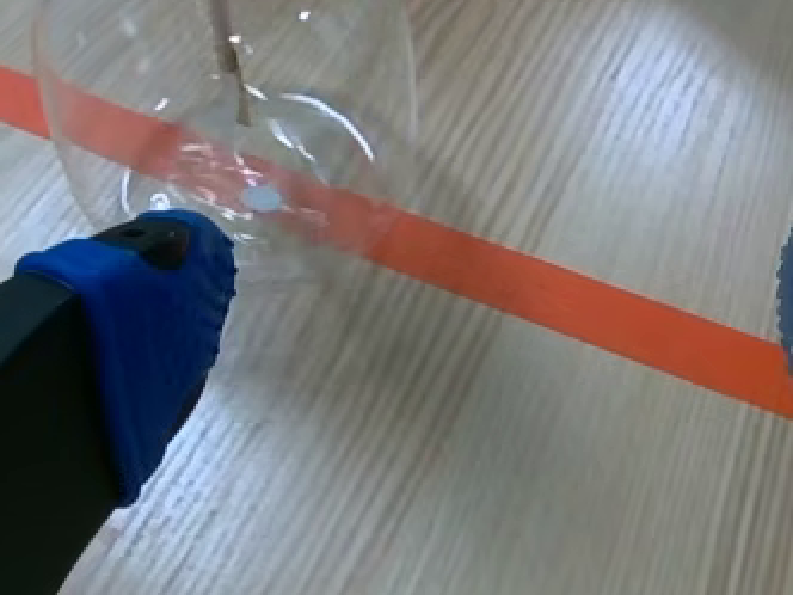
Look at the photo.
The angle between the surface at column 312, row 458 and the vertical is 90 degrees.
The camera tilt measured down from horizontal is 57 degrees.
